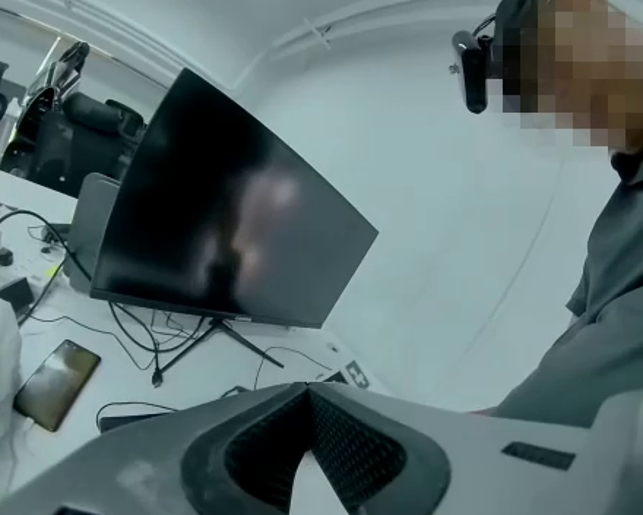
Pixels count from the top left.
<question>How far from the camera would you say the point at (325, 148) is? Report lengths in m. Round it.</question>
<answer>Approx. 1.53 m.</answer>
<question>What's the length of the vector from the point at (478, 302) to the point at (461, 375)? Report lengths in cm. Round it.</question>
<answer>Approx. 28 cm.</answer>
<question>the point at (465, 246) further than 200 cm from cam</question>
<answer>No.</answer>
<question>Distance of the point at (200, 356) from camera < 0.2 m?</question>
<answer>No.</answer>
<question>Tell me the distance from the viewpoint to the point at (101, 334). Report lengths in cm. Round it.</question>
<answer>Approx. 28 cm.</answer>
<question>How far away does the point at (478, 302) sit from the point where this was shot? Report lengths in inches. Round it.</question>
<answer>Approx. 29 in.</answer>
